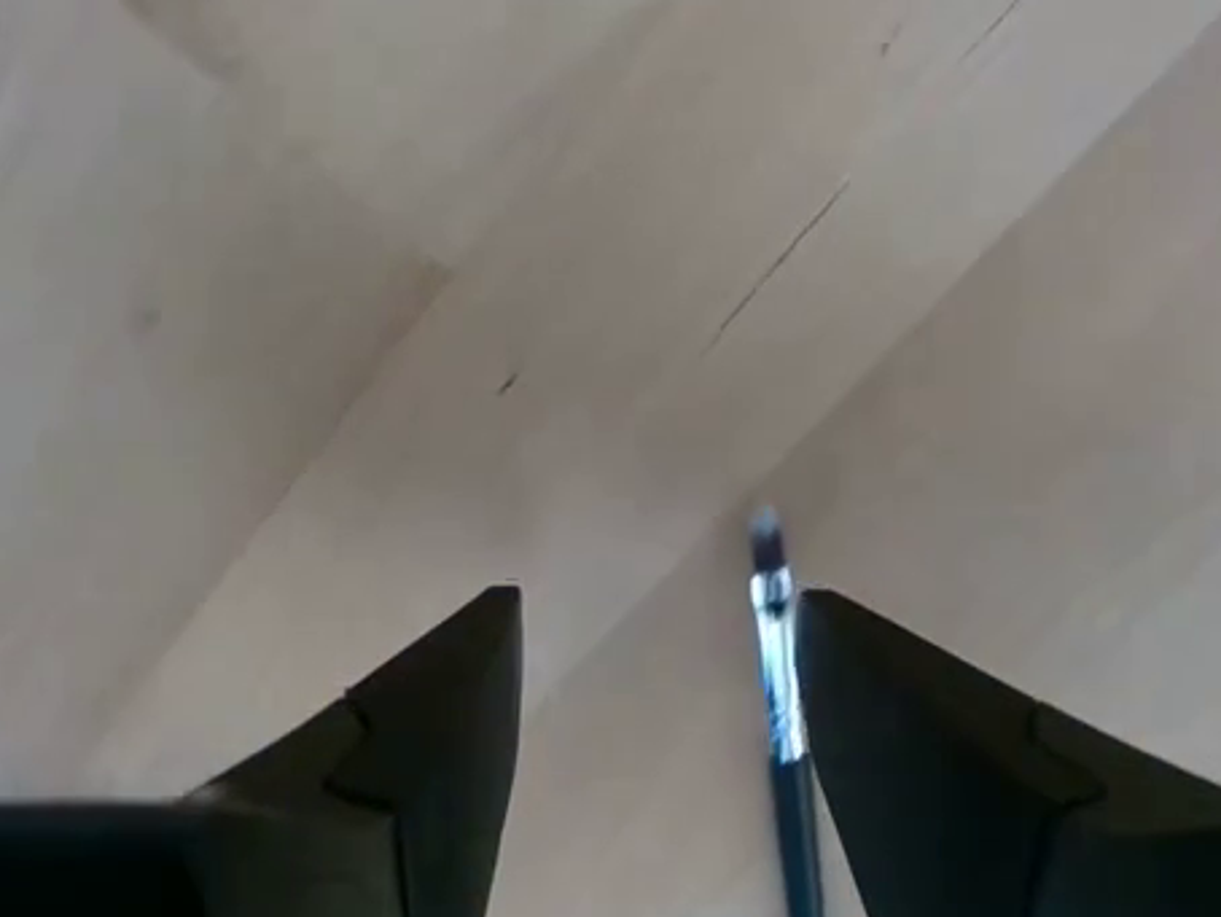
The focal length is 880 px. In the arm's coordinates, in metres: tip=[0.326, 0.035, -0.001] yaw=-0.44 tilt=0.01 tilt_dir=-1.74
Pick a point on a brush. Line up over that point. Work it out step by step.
Brush: at (775, 670)
Spot straight below the gripper: (663, 577)
Error right in the image ≈ 0.017 m
Error up in the image ≈ -0.015 m
Image right, in the arm's axes = (cos(yaw), sin(yaw)) = (cos(-0.44), sin(-0.44)) = (0.905, -0.426)
Image up, in the arm's axes = (-sin(yaw), cos(yaw)) = (0.426, 0.905)
Move = error right × image right + error up × image up = 0.017 × (0.905, -0.426) + (-0.015) × (0.426, 0.905) = (0.009, -0.021) m
New position = tip + move = (0.326, 0.035) + (0.009, -0.021) = (0.335, 0.014) m
Distance to move = √(0.009² + (-0.021)²) = 0.023 m
Lined up already (within 0.02 m)? 0.023 ≥ 0.02, so no
